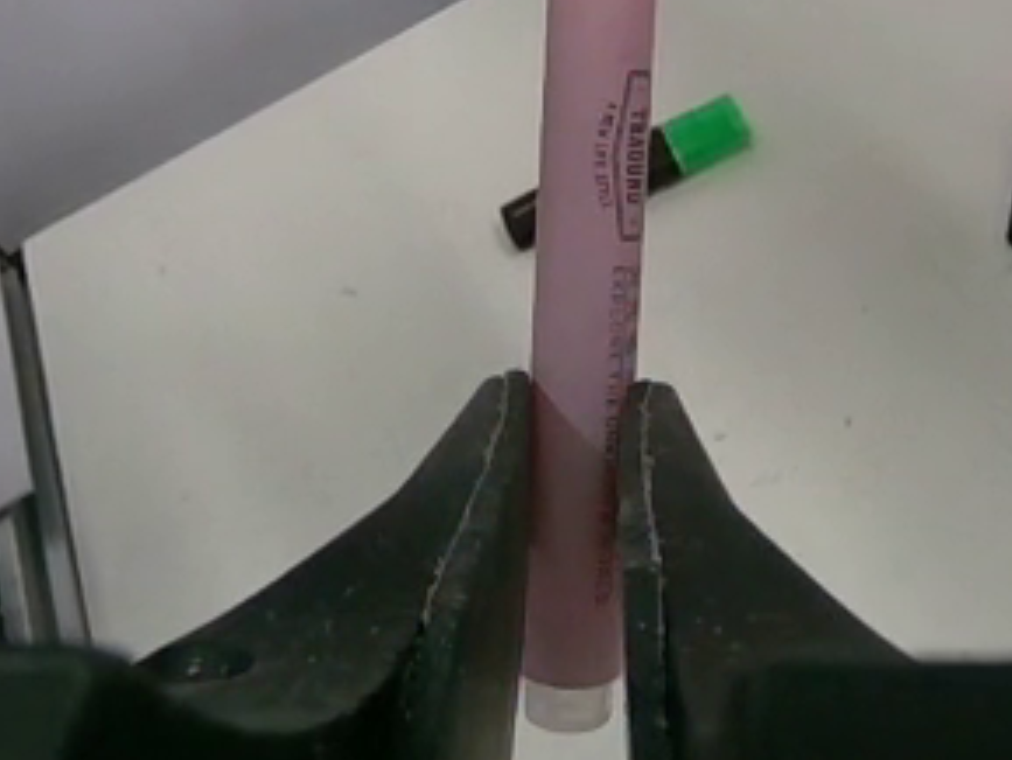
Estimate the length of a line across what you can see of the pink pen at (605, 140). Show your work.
Real span ≈ 1.0 cm
Edge pixels: (544, 136), (646, 143)
Span in the image = √((646 - 544)² + (143 - 136)²) = 102 px
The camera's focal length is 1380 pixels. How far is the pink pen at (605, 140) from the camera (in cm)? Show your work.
Distance = focal length × real span / span in the image = 1380 × 1.0 / 102 = 13.5 cm
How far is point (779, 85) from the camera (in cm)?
57.5
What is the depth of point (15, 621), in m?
0.502
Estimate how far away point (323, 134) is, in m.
0.650
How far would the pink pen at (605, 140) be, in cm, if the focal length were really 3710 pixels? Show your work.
Distance = focal length × real span / span in the image = 3710 × 1.0 / 102 = 36.4 cm
